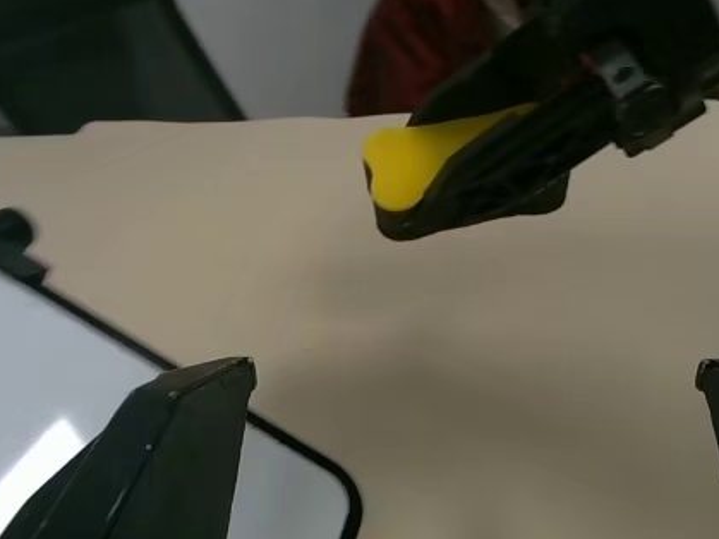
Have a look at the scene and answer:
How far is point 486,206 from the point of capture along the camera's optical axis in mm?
208

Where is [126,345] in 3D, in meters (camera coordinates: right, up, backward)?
(-0.061, -0.021, -0.184)

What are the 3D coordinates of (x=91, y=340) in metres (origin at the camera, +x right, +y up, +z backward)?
(-0.070, -0.019, -0.183)

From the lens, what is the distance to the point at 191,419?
0.255 ft

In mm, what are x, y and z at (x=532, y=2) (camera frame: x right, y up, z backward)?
(49, 75, -193)

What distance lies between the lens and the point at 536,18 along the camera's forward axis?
21.7 cm

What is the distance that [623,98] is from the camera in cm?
17.2

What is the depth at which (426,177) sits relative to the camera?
0.22 meters

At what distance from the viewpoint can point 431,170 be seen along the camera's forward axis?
0.718 ft

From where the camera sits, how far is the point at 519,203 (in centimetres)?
20.7

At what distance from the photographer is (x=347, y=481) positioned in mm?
188

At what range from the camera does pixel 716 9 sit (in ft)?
0.54

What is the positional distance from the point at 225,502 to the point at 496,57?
0.582 ft
